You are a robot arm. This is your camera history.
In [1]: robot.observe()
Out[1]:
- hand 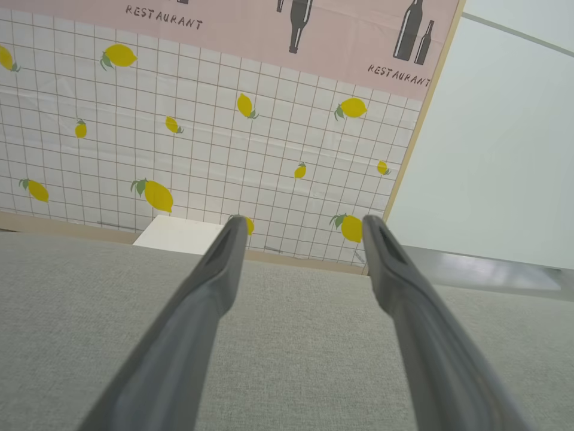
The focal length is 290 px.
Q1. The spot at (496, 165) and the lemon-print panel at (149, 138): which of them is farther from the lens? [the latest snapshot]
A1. the spot at (496, 165)

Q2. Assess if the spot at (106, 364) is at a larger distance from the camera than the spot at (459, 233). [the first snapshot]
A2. no

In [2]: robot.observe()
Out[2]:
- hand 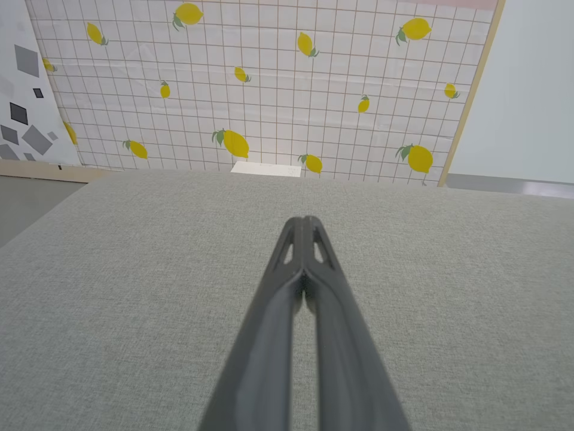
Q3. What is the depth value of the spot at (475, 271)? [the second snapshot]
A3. 27.5 centimetres

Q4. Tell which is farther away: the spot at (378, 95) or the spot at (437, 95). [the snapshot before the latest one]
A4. the spot at (437, 95)

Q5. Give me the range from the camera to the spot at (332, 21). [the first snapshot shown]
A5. 67.6 centimetres

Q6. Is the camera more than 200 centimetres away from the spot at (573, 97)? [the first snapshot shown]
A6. no

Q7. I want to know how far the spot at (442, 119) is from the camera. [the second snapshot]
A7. 83.2 centimetres

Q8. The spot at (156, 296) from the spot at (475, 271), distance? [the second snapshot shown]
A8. 29.4 centimetres

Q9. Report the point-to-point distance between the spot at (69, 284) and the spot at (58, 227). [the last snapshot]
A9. 11.7 centimetres

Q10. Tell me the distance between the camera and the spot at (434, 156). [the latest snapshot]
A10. 90.1 centimetres

